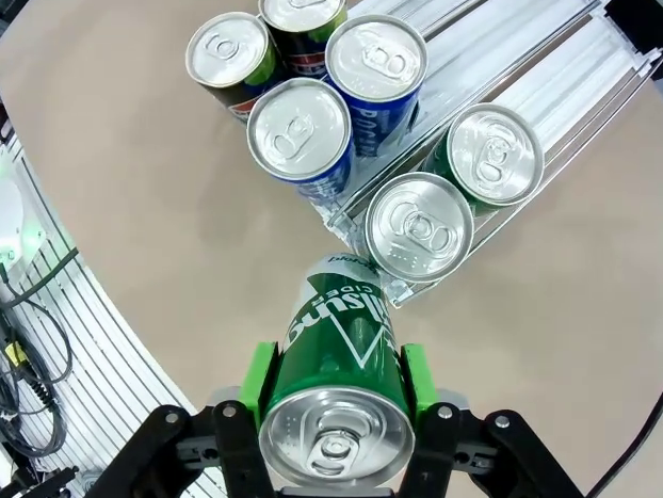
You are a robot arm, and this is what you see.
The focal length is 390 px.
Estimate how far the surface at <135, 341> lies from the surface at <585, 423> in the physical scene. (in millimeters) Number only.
579
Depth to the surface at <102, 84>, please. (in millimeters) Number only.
343
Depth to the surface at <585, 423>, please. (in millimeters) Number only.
304
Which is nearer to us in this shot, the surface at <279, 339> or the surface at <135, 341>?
surface at <279, 339>
